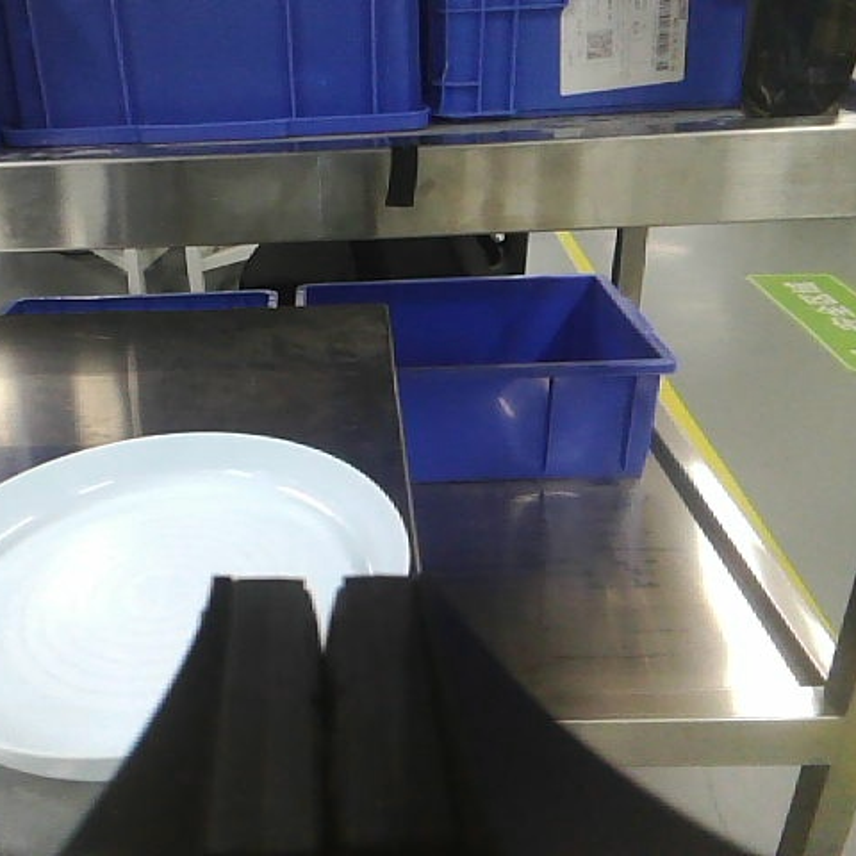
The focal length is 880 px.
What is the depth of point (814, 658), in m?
0.84
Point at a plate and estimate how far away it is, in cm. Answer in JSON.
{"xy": [41, 616], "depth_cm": 33.6}
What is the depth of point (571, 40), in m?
0.69
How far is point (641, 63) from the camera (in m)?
0.66
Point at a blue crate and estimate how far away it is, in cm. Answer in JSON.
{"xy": [109, 70], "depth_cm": 69.7}
